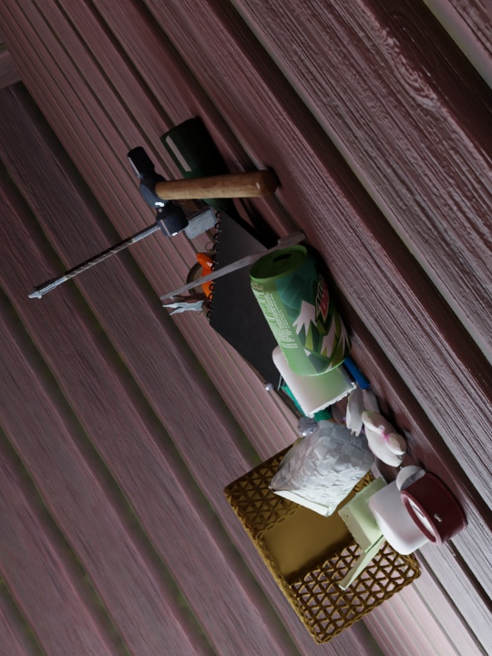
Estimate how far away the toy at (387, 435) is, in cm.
108.9
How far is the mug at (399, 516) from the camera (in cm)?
116.8
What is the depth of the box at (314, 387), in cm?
110.3
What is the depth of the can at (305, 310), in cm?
100.5
